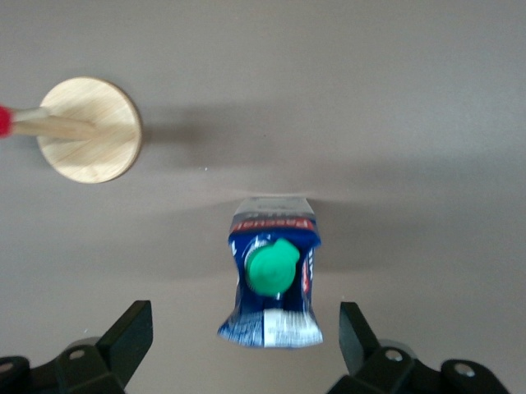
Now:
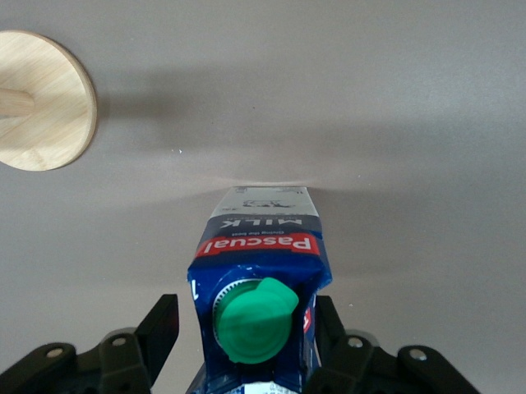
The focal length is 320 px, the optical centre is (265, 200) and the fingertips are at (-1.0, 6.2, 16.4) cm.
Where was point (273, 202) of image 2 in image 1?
[280, 206]
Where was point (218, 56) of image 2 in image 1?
[238, 96]
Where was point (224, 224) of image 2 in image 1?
[247, 216]
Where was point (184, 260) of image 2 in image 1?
[206, 257]
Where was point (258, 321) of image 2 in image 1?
[274, 266]
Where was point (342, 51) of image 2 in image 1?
[334, 93]
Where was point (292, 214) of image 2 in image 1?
[294, 211]
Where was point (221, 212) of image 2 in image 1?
[243, 210]
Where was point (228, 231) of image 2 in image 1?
[251, 219]
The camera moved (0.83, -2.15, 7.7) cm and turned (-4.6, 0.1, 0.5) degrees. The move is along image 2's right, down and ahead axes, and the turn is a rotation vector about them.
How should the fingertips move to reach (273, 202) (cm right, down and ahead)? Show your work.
Match in image 1: (280, 206)
Lens distortion: small
Without the rotation = (280, 206) rotated by (4.6, -0.1, -0.5) degrees = (279, 180)
Parallax in y = 180 - 202 = -22 px
Pixels from centre = 180 - 200 = -20 px
Depth = (focal length * move down - pixels from centre * move ahead) / parallax = (320 * (-2.15) - (-20) * 7.7) / (-22) = (-688 - (-154)) / (-22) = -534 / (-22) = 24.3 cm
Right of the camera = (x - centre x) * depth / focal length = (273 - 265) * 24.3 / 320 = 0.6 cm
Down from the camera = (y - centre y) * depth / focal length = (202 - 200) * 24.3 / 320 = 0.2 cm
From the fingertips = (right, down, depth) - fingertips = (0.6, 0.2, 24.3) - (-1.0, 6.2, 16.4) = (1.6, -6.0, 7.9) cm
Would the fingertips close on that exact spot? no
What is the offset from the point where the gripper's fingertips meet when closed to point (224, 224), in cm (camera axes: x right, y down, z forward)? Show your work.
Match in image 1: (247, 216)
Lens distortion: small
Without the rotation = (247, 216) rotated by (4.6, -0.1, -0.5) degrees = (246, 190)
Parallax in y = 190 - 224 = -34 px
Pixels from centre = 190 - 200 = -10 px
Depth = (focal length * move down - pixels from centre * move ahead) / parallax = (320 * (-2.15) - (-10) * 7.7) / (-34) = (-688 - (-77)) / (-34) = -611 / (-34) = 18.0 cm
Right of the camera = (x - centre x) * depth / focal length = (224 - 265) * 18.0 / 320 = -2.3 cm
Down from the camera = (y - centre y) * depth / focal length = (224 - 200) * 18.0 / 320 = 1.4 cm
From the fingertips = (right, down, depth) - fingertips = (-2.3, 1.4, 18.0) - (-1.0, 6.2, 16.4) = (-1.3, -4.8, 1.6) cm
Would the fingertips close on that exact spot? no
